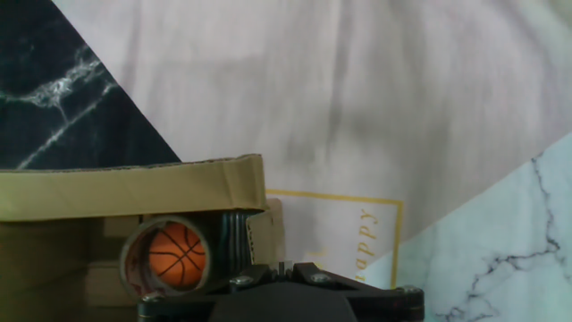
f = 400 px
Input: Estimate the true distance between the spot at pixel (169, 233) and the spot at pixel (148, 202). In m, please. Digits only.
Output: 0.108
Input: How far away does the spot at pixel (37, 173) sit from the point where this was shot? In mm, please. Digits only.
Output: 250
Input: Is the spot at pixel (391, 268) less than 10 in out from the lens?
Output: No.
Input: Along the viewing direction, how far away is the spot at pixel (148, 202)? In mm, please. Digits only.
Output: 275
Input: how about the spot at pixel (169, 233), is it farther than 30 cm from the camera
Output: Yes.
